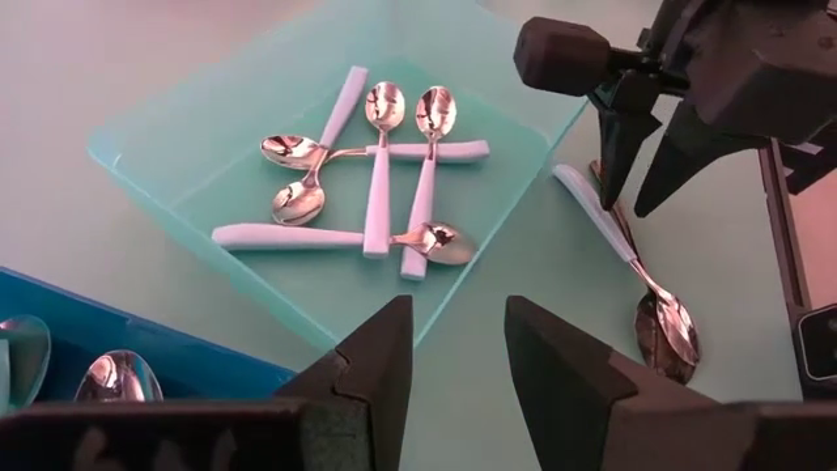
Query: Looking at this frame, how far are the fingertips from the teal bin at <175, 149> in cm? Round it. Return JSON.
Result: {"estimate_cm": 25}
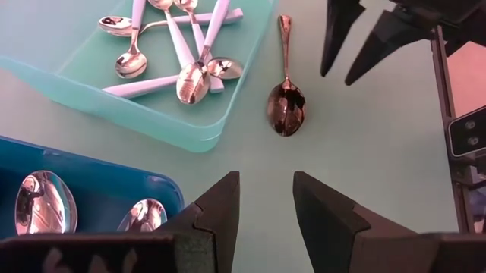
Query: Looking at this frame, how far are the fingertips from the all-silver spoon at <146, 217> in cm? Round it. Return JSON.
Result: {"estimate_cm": 10}
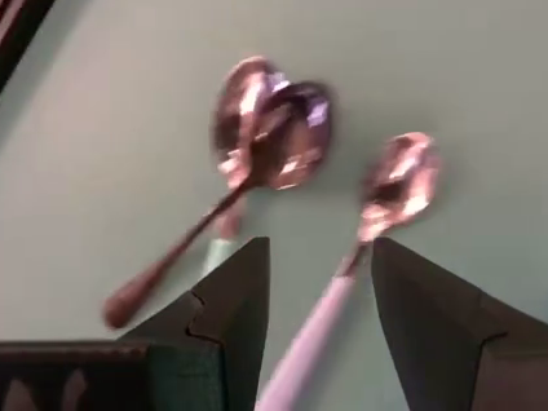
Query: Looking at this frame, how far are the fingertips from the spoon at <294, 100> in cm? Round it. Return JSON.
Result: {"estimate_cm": 10}
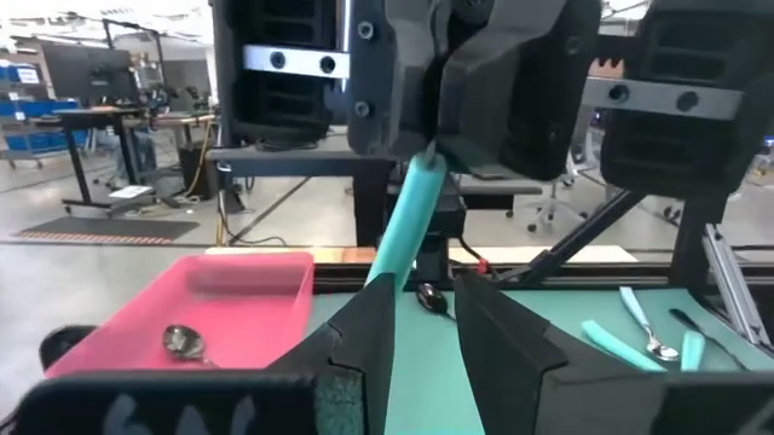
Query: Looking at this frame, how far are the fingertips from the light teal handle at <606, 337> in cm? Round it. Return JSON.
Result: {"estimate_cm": 41}
